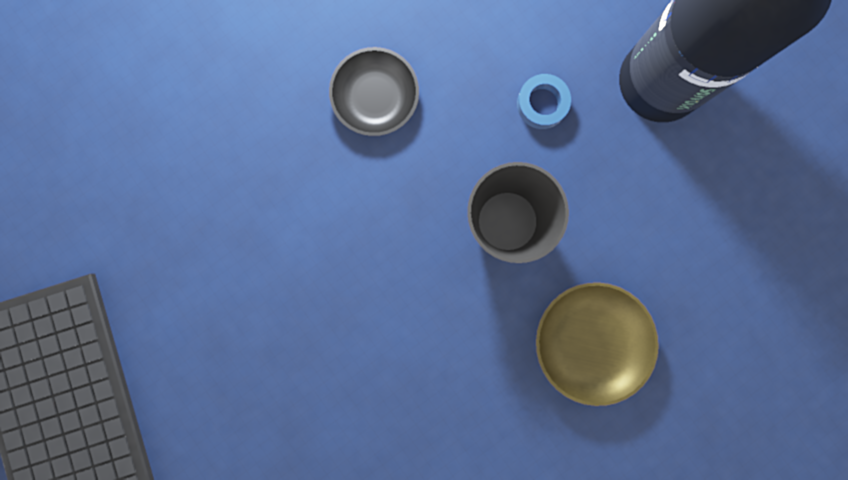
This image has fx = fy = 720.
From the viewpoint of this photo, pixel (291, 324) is 71.8 cm away.
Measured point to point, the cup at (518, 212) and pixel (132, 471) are 44.8 cm apart.
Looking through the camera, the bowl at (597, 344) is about 71.3 cm away.
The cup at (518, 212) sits 72.3 cm from the camera.
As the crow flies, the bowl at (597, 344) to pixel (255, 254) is 35.0 cm.
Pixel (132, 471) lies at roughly 69.1 cm from the camera.
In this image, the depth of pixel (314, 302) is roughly 72.0 cm.
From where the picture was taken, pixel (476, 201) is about 67.1 cm away.
